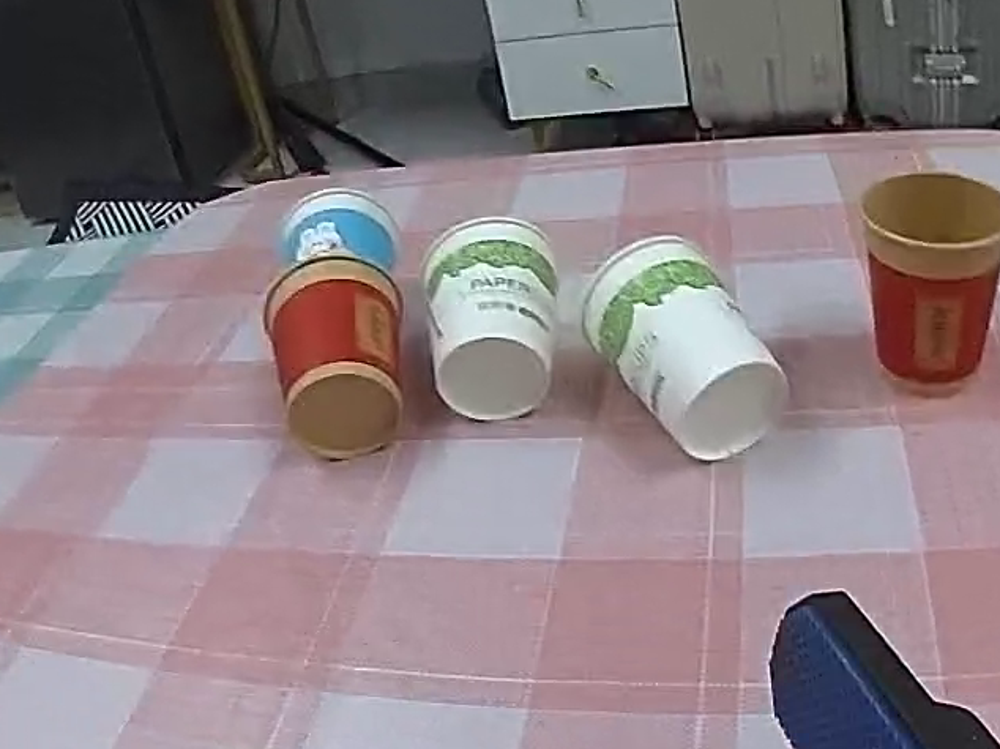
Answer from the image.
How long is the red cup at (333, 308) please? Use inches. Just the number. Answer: 4.0
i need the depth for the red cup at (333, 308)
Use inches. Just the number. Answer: 18.4
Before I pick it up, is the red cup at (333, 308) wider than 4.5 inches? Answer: no
